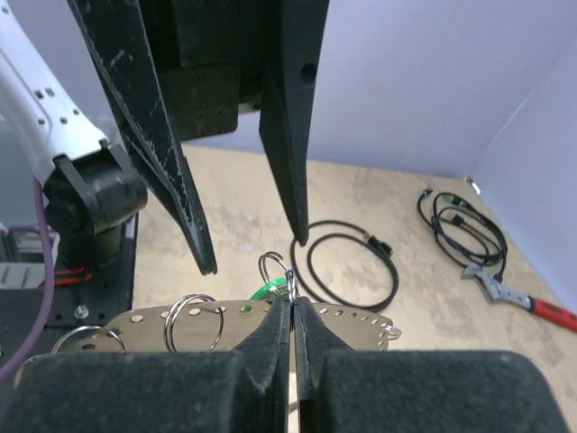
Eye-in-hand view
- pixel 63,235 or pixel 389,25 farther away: pixel 389,25
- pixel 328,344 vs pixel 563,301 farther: pixel 563,301
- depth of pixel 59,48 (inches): 22.7
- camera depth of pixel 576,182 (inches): 27.6
